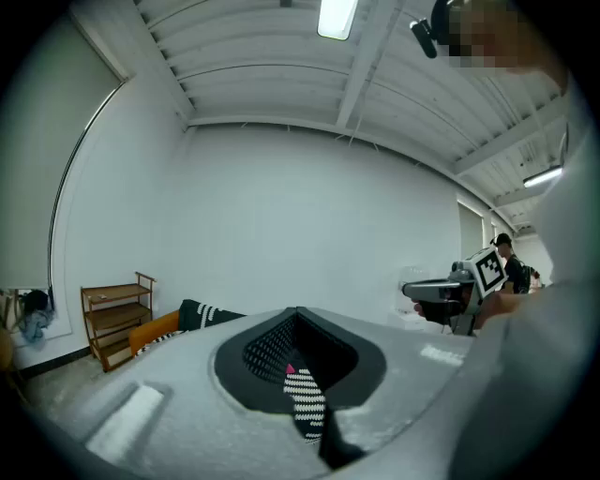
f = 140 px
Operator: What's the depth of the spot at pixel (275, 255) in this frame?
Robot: 131.8 centimetres
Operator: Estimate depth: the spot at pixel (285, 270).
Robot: 130.1 centimetres
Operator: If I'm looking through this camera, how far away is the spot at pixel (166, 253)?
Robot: 125.8 centimetres
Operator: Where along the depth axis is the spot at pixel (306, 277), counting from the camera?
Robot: 129.8 centimetres
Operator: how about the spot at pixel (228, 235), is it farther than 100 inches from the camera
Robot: no
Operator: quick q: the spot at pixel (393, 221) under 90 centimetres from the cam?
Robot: no
